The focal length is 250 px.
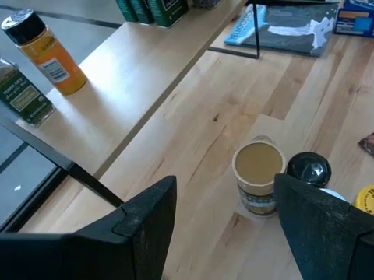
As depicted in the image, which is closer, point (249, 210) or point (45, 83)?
point (249, 210)

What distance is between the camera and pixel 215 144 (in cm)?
43.8

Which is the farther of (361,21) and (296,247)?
(361,21)

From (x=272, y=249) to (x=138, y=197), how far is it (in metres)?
0.296

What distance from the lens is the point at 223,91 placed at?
50.5 centimetres

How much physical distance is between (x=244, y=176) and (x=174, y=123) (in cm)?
24.9

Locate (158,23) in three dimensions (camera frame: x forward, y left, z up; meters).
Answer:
(0.424, 0.047, 0.196)

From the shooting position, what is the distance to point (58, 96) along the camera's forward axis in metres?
0.392

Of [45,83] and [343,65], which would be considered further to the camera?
[45,83]

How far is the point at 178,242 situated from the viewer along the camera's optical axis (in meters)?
0.360

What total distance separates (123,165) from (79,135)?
0.155 m

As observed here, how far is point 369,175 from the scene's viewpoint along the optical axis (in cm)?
33.5

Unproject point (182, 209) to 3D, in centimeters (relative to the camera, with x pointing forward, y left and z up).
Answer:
(38.8, 0.8, -10.7)

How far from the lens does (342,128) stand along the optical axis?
0.385m

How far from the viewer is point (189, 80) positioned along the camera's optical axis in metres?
0.552

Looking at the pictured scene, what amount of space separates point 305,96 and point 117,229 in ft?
1.487

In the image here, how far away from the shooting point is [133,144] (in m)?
0.492

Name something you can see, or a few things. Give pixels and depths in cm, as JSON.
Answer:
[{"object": "tan-lidded jar", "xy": [258, 178], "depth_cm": 26.5}]
